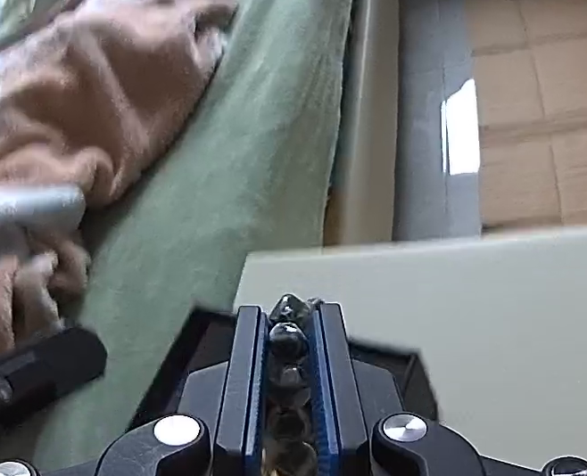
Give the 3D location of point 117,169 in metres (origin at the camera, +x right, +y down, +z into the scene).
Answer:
(-0.136, -0.051, 0.407)

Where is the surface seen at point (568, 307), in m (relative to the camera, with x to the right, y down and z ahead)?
(0.129, 0.035, 0.235)

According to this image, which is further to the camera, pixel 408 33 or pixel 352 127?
pixel 408 33

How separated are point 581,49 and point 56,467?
3.581ft

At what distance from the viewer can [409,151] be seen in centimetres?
95.7

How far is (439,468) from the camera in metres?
0.067

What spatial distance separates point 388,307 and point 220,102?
0.259 meters

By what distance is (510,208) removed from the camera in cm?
80.7

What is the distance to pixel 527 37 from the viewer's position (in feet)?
3.343

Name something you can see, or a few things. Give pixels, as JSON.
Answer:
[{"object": "box", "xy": [389, 362]}]

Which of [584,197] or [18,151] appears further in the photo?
[584,197]

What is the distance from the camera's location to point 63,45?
450mm

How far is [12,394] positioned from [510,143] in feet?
2.952

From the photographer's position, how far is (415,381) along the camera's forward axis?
0.199 metres

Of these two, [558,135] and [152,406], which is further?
[558,135]

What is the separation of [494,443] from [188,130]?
33.6cm

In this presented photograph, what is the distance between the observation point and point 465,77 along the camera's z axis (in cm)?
102.2

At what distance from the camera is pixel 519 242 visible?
10.47 inches
